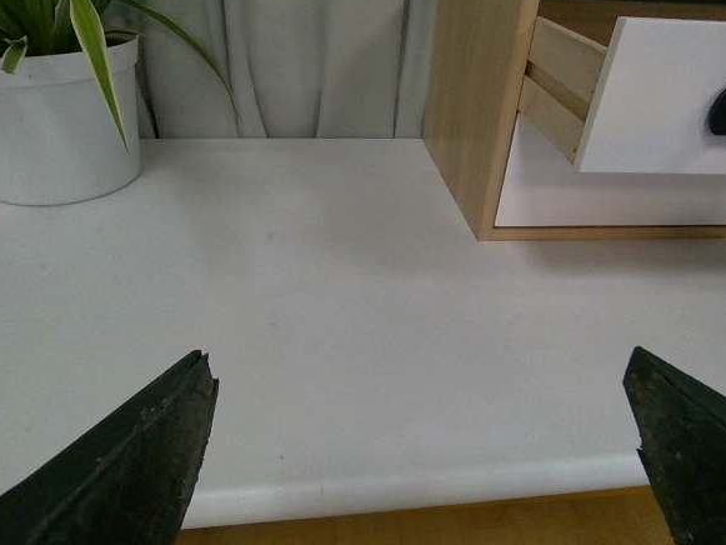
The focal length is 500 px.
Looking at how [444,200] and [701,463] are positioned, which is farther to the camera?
[444,200]

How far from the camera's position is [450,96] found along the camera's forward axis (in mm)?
506

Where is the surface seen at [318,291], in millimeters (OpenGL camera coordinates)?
(-33, -14, -368)

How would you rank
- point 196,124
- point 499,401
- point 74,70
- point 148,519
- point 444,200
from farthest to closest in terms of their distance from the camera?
1. point 196,124
2. point 444,200
3. point 74,70
4. point 499,401
5. point 148,519

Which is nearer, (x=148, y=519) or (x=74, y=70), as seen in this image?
(x=148, y=519)

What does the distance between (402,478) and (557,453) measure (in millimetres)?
81

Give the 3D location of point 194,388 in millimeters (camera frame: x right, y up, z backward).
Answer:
(-30, -20, -88)

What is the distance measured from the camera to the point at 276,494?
233mm

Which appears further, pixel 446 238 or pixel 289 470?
pixel 446 238

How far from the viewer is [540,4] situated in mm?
368

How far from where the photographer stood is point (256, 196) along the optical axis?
50.4cm

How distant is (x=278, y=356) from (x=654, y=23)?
0.267m

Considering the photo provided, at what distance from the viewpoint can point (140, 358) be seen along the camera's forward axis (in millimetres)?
305

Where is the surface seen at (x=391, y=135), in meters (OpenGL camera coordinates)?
(0.037, 0.178, -0.648)

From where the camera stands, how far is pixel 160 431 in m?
0.077

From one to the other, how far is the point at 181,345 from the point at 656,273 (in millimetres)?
365

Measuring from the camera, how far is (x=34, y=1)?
381mm

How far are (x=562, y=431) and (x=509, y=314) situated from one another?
0.103 metres

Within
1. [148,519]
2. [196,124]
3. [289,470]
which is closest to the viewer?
[148,519]

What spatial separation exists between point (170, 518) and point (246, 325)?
25.3 cm

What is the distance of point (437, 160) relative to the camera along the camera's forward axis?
569 millimetres

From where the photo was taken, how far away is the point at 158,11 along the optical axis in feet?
1.704

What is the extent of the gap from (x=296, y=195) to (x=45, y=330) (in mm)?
261
